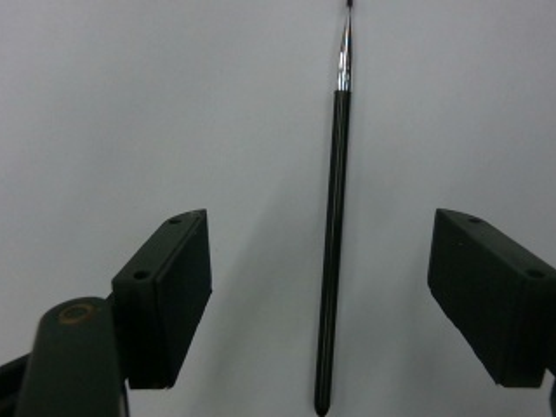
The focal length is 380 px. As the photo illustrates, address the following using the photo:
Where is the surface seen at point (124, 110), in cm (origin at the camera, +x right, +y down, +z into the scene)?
(-6.0, -3.8, 14.8)

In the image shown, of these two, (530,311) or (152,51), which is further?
(152,51)

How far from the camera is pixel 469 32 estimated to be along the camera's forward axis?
13.4 centimetres

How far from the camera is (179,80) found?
0.146 m

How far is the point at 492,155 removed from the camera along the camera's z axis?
133 mm

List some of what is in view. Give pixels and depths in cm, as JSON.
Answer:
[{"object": "brush", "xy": [332, 261], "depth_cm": 13.8}]

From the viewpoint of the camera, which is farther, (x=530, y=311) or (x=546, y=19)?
(x=546, y=19)

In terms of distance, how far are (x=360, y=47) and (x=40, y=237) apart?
144 mm

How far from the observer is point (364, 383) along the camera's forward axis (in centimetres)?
13.8

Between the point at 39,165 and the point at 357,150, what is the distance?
0.409ft

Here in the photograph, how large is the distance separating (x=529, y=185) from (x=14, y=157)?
0.197 meters

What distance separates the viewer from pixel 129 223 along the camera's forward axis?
0.485ft

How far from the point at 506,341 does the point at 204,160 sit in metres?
0.112

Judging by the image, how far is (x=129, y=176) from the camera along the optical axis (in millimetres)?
148

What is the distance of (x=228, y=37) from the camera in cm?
14.4

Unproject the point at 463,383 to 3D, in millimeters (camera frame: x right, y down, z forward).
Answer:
(67, 64, 134)

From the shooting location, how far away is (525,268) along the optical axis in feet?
0.223
